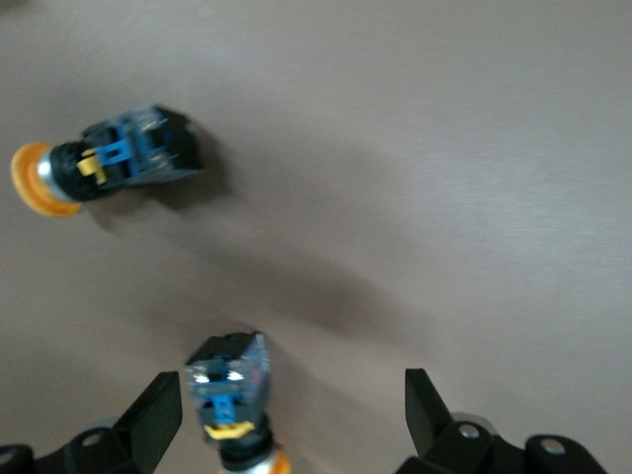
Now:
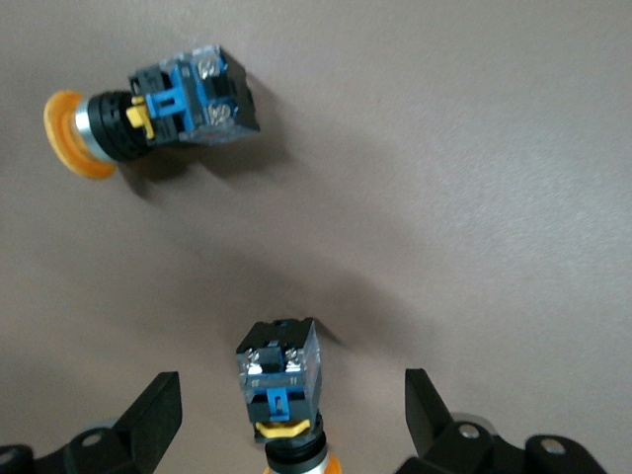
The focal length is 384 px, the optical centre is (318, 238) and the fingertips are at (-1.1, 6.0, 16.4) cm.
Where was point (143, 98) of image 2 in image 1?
[93, 150]
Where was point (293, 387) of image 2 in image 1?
[236, 394]
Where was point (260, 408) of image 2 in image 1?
[207, 412]
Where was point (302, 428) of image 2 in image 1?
[247, 430]
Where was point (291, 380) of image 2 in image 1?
[234, 387]
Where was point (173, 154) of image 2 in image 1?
[129, 192]
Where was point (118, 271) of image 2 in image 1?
[87, 294]
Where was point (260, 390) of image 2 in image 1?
[206, 397]
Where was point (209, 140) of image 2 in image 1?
[156, 181]
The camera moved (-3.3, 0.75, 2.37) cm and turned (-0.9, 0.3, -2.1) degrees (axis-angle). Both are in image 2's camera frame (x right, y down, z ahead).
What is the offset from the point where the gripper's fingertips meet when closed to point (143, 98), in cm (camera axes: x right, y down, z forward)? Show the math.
Match in image 1: (93, 150)
Lens distortion: small
Corrected for the turn = (93, 150) rotated by (0.9, -0.3, 2.1) degrees = (93, 135)
Parallax in x = 93 - 143 = -50 px
Pixels from centre = 93 - 318 = -225 px
Depth = (focal length * move right - pixels from centre * move ahead) / parallax = (384 * (-3.3) - (-225) * 2.37) / (-50) = (-1267.2 - (-533.25)) / (-50) = -733.95 / (-50) = 14.7 cm
Right of the camera = (x - centre x) * depth / focal length = (143 - 318) * 14.7 / 384 = -6.7 cm
Down from the camera = (y - centre y) * depth / focal length = (98 - 238) * 14.7 / 384 = -5.4 cm
Offset = (right, down, depth) - fingertips = (-6.7, -5.4, 14.7) - (-1.1, 6.0, 16.4) = (-5.6, -11.4, -1.7) cm
Between the fingers? no
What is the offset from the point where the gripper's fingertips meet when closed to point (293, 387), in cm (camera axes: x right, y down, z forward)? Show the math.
Match in image 1: (236, 394)
Lens distortion: small
Corrected for the turn = (236, 394) rotated by (0.9, -0.3, 2.1) degrees = (229, 384)
Parallax in x = 229 - 293 = -64 px
Pixels from centre = 229 - 318 = -89 px
Depth = (focal length * move right - pixels from centre * move ahead) / parallax = (384 * (-3.3) - (-89) * 2.37) / (-64) = (-1267.2 - (-210.93)) / (-64) = -1056.27 / (-64) = 16.5 cm
Right of the camera = (x - centre x) * depth / focal length = (293 - 318) * 16.5 / 384 = -1.1 cm
Down from the camera = (y - centre y) * depth / focal length = (387 - 238) * 16.5 / 384 = 6.4 cm
Offset = (right, down, depth) - fingertips = (-1.1, 6.4, 16.5) - (-1.1, 6.0, 16.4) = (0.0, 0.4, 0.1) cm
Between the fingers? yes
